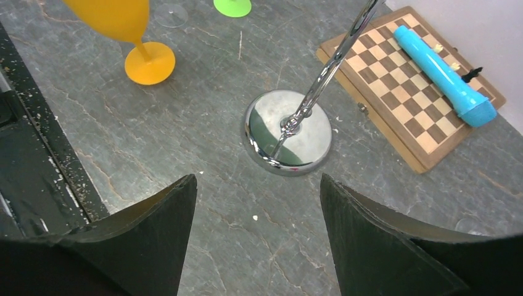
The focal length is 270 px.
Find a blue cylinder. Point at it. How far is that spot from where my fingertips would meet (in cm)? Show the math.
Where the fingertips would meet: at (258, 179), depth: about 14.9 cm
Blue cylinder: at (474, 109), depth: about 44.9 cm
Ahead = object depth - fingertip depth = 44.9 - 14.9 = 30.0 cm
Right of the fingertips: about 36.6 cm
Down from the fingertips: about -8.5 cm
Total distance = sqrt(ahead^2 + right^2 + down^2) = sqrt(30.0^2 + 36.6^2 + (-8.5)^2) = 48.1 cm
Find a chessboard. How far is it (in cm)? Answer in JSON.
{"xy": [380, 76], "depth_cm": 48.8}
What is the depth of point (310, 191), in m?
0.398
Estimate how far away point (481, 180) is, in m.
0.472
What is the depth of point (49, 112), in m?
0.368
